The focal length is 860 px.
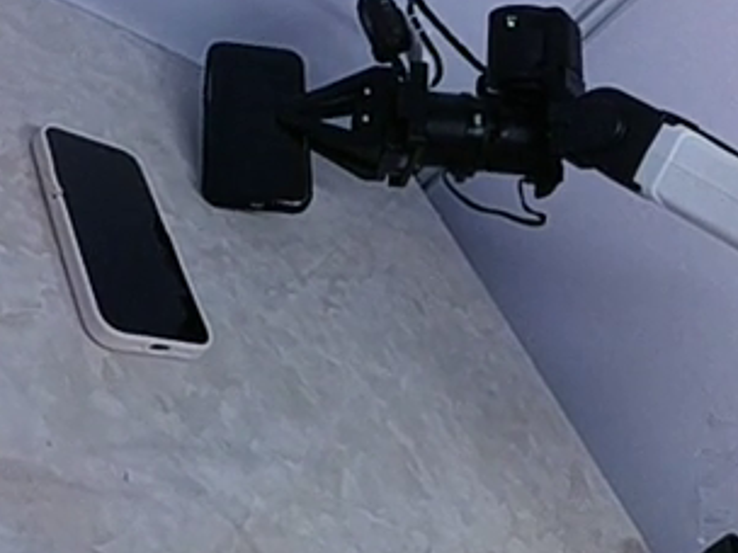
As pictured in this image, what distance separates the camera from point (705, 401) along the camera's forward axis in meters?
0.801

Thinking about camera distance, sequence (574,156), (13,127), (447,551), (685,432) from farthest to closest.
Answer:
(685,432), (574,156), (447,551), (13,127)

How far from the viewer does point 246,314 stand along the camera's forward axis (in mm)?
508

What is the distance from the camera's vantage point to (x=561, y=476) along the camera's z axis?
27.38 inches

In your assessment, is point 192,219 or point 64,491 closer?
point 64,491

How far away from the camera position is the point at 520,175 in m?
0.614

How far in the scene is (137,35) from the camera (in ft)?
2.318

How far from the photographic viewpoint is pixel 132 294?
41.7cm

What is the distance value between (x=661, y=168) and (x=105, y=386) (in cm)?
37.6

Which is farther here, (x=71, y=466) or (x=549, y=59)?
(x=549, y=59)

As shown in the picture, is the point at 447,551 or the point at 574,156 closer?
the point at 447,551

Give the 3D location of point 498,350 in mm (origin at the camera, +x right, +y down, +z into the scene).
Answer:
(121, 69, 793)

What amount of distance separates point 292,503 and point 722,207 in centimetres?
33.0

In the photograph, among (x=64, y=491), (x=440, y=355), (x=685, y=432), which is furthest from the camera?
(x=685, y=432)

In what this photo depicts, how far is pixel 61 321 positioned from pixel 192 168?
22.3 centimetres

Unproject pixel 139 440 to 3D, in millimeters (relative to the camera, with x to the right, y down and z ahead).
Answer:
(-102, 73, 368)

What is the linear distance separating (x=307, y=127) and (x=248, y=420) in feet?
0.810

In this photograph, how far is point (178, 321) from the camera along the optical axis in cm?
42.8

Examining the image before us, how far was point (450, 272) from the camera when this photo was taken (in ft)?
2.763

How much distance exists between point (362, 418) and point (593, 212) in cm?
48.3

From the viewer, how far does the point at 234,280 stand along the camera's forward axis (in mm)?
524

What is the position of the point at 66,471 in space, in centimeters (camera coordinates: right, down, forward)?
(-12.1, 7.8, 32.3)

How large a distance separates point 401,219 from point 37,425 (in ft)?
1.837
